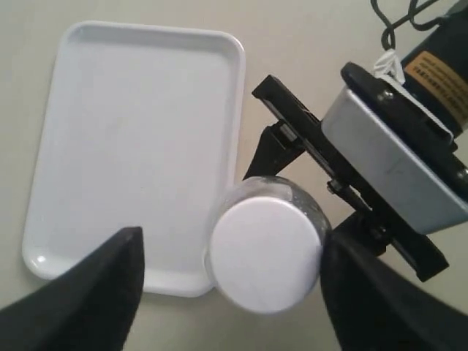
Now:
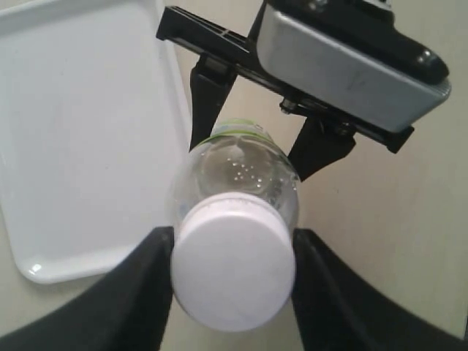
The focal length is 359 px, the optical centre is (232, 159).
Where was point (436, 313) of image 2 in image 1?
out of view
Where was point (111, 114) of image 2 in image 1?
[164, 140]
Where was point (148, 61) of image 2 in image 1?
[213, 105]
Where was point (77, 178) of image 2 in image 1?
[112, 187]
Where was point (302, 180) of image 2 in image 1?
hidden
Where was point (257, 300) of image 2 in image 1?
moved
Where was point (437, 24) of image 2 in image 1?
out of view
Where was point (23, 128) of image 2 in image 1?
[81, 126]
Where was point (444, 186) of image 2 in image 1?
hidden
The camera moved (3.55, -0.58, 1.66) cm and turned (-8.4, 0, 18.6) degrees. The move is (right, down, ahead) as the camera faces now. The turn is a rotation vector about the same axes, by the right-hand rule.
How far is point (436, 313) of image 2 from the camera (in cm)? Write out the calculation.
Same point in image 1: out of view, so can't triangulate
Depth: about 33.4 cm
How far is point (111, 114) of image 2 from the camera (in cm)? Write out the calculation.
Same point in image 1: (164, 140)
Lens distortion: small
Corrected for the turn = (164, 140) rotated by (8.4, 0, -18.6) degrees = (152, 111)
Parallax in x = 152 - 111 = 41 px
Pixels from centre = 152 - 232 = -80 px
Depth = (focal length * move right - pixels from centre * move ahead) / parallax = (359 * 3.55 - (-80) * 1.66) / 41 = (1274.45 - (-132.8)) / 41 = 1407.25 / 41 = 34.3 cm
